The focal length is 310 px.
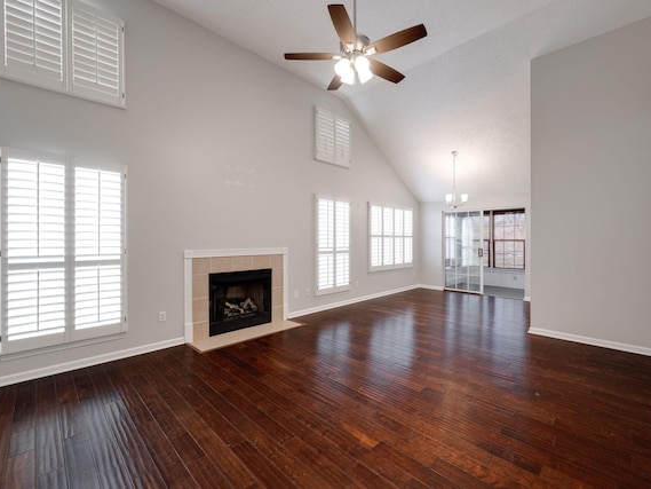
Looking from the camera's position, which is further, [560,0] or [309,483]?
[560,0]

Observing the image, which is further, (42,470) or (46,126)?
(46,126)

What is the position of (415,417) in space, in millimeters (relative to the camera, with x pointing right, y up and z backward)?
(704, -1340, -2414)

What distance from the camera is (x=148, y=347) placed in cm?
379

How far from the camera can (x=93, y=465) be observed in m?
1.95

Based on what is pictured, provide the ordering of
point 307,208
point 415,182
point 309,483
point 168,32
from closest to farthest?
point 309,483 → point 168,32 → point 307,208 → point 415,182

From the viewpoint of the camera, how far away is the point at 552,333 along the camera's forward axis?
428 centimetres

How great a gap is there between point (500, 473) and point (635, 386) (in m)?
2.14

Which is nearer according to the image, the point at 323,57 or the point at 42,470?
the point at 42,470

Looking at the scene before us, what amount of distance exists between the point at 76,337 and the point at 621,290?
6220 mm

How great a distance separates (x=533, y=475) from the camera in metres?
1.81

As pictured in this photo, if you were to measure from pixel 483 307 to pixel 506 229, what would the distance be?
4092mm

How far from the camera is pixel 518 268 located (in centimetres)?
888

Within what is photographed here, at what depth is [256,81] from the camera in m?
4.82

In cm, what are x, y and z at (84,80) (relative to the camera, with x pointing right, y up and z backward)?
(-251, 170, -330)

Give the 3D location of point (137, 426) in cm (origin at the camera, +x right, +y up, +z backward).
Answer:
(-138, -134, -233)

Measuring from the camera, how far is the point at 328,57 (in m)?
3.02

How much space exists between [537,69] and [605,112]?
1078mm

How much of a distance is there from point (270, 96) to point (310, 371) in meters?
4.12

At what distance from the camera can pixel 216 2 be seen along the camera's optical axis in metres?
3.78

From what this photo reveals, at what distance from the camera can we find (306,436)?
2.19 metres

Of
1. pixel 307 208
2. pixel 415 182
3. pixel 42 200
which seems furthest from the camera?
pixel 415 182

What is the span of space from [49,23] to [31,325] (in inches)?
116
